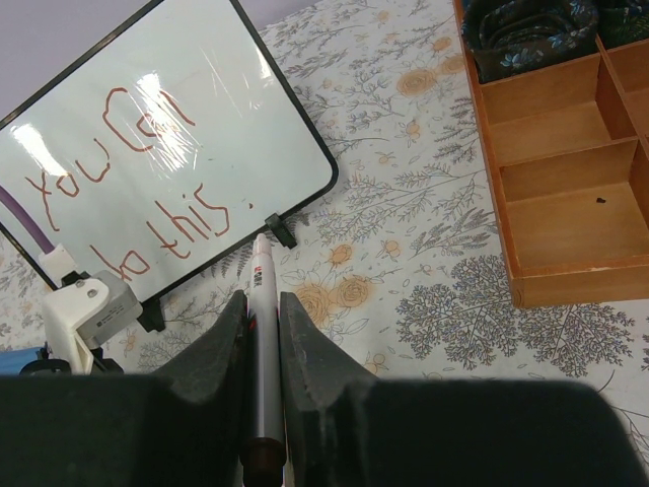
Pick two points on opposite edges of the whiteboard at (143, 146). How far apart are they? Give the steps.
Real span: about 20.8 cm
Edge pixels: (86, 54), (214, 259)
Span in the image = sqrt((214 - 86)^2 + (259 - 54)^2) = 242 px
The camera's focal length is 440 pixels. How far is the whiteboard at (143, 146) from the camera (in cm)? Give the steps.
Distance from the camera = focal length * real span / span in the image = 440 * 20.8 / 242 = 37.8 cm
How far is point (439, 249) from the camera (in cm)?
35.2
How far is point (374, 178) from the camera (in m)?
0.417
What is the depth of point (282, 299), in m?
0.136
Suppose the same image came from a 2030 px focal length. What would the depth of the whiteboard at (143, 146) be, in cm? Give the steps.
Distance from the camera = focal length * real span / span in the image = 2030 * 20.8 / 242 = 174.5 cm
